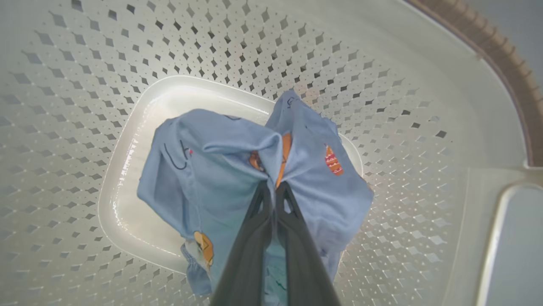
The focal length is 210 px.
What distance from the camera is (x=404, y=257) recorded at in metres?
0.151

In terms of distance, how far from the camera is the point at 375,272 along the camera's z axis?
16.6cm

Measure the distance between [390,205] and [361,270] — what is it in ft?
0.200

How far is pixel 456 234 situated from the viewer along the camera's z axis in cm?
12.3

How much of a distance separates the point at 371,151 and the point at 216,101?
15.8 centimetres

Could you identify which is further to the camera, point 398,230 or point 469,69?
point 398,230

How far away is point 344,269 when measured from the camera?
19.0 cm

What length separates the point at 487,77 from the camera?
102mm

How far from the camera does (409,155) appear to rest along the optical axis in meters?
0.159

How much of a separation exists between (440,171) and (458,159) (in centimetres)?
1.4

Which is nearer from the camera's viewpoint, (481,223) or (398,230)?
(481,223)

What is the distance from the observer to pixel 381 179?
186 millimetres

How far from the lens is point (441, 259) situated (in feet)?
0.417

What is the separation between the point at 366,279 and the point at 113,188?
235 mm

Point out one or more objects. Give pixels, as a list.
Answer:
- light-blue bear-printed clothes (212, 161)
- cream perforated basket (382, 63)

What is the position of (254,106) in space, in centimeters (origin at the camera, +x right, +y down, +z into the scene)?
(-1.7, -4.4, 21.3)

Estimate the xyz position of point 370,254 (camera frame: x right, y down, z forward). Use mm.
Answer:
(85, 90, 175)
